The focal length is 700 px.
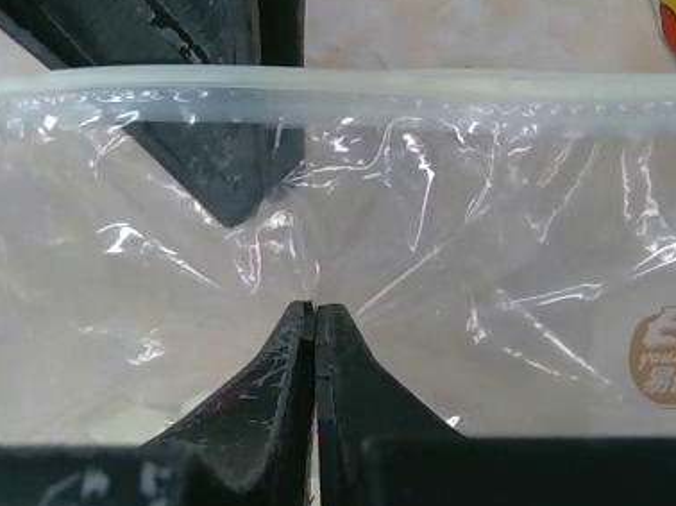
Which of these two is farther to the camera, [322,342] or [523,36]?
[523,36]

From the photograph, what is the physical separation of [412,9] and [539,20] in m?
0.06

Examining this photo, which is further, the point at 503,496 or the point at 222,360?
the point at 222,360

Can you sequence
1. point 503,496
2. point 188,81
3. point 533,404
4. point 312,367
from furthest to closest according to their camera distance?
1. point 533,404
2. point 188,81
3. point 312,367
4. point 503,496

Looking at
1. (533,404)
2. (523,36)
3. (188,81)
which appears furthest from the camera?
(523,36)

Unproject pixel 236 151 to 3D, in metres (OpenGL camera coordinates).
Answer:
(-0.023, 0.023, -0.157)

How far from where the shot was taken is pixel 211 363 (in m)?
0.30

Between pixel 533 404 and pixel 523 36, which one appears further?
pixel 523 36

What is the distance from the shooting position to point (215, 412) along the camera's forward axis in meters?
0.09

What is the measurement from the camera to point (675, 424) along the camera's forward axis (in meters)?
0.28

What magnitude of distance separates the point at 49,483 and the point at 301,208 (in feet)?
0.89

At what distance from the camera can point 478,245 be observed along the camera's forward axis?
0.970 ft

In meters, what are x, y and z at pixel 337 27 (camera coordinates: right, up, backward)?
(0.000, 0.112, -0.343)

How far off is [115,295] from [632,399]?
221mm

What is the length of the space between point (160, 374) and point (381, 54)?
7.13 inches

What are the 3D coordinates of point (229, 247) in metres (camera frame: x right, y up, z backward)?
(-0.046, 0.003, -0.301)

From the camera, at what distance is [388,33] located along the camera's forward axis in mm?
341

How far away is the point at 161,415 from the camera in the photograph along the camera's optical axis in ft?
0.97

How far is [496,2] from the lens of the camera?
342mm

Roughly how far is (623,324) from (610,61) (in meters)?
0.13

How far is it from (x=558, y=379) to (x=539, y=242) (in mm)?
57

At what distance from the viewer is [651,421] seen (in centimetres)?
28.4

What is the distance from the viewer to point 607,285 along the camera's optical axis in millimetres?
290
